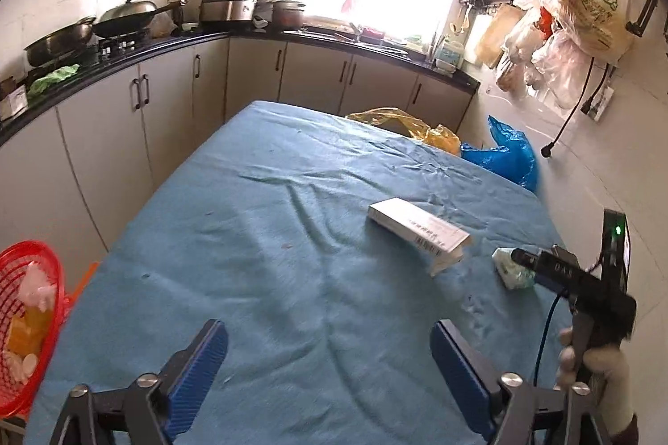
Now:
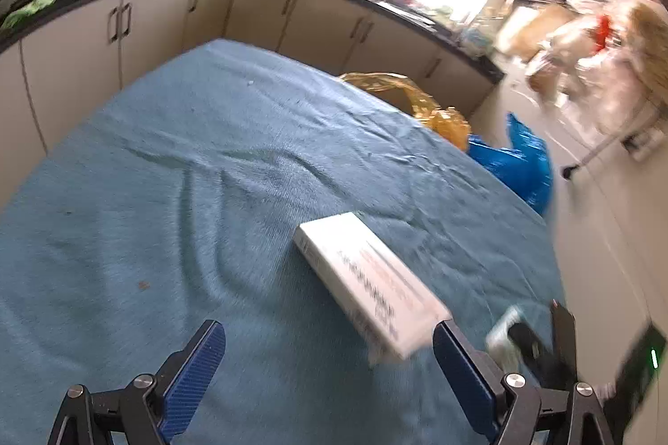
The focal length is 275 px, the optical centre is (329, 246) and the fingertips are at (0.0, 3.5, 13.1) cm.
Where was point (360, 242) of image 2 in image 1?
[407, 209]
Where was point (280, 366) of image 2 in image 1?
[381, 277]
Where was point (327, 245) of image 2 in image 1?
[389, 212]
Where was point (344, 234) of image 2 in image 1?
[397, 206]
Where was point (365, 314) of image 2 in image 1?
[423, 238]
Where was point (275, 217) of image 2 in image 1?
[353, 205]
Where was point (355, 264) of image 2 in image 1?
[409, 218]
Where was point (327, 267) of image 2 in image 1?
[394, 221]
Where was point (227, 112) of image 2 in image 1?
[295, 150]
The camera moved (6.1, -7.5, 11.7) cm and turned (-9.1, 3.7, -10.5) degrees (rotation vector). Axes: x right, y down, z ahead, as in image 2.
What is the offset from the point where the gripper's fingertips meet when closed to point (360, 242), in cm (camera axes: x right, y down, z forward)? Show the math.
Match in image 1: (407, 209)
Lens distortion: small
With the camera's turn undone = (407, 209) rotated by (9.1, -3.7, 10.5) degrees = (400, 178)
Disparity in y = 178 - 242 = -64 px
Pixels from centre = 178 - 246 = -68 px
Depth = (focal length × move down - pixels from centre × move ahead) / disparity = (275 × (-7.5) - (-68) × 11.7) / (-64) = (-2062.5 - (-795.6)) / (-64) = -1266.9 / (-64) = 19.8 cm
Right of the camera = (x - centre x) × depth / focal length = (360 - 329) × 19.8 / 275 = 2.2 cm
Down from the camera = (y - centre y) × depth / focal length = (242 - 246) × 19.8 / 275 = -0.3 cm
Offset = (right, down, depth) - fingertips = (2.2, -0.3, 19.8) - (0.0, 3.5, 13.1) = (2.2, -3.8, 6.7) cm
Between the fingers? no
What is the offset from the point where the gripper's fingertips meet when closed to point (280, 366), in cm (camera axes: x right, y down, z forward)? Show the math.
Match in image 1: (381, 277)
Lens distortion: too large to triangulate
Depth by eye ≈ 14.9 cm
Right of the camera ≈ -2.9 cm
Down from the camera ≈ 7.0 cm
Offset = (right, down, depth) - fingertips = (-2.9, 7.0, 14.9) - (0.0, 3.5, 13.1) = (-2.9, 3.5, 1.8) cm
Between the fingers? no
